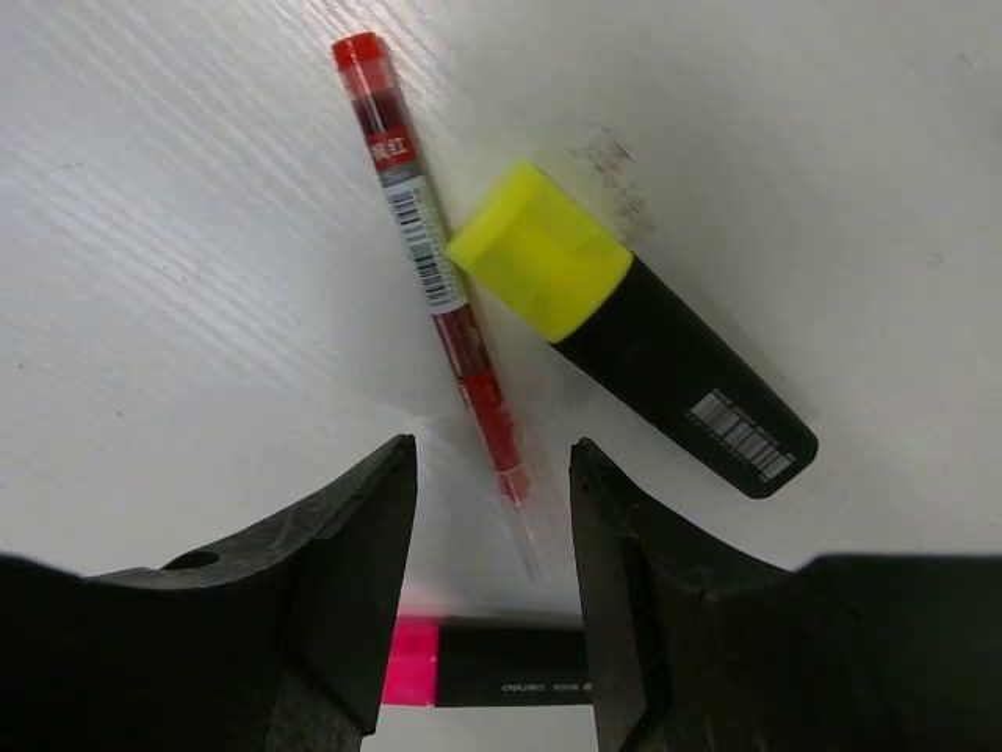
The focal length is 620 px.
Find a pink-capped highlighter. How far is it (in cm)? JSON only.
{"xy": [487, 660], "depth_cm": 17.8}
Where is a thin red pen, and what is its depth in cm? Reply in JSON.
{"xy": [440, 300], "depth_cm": 14.0}
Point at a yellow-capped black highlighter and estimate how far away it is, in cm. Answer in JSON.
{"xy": [627, 321], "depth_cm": 13.4}
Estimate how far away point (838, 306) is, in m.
0.150
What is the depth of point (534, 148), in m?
0.133
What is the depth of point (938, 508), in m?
0.175
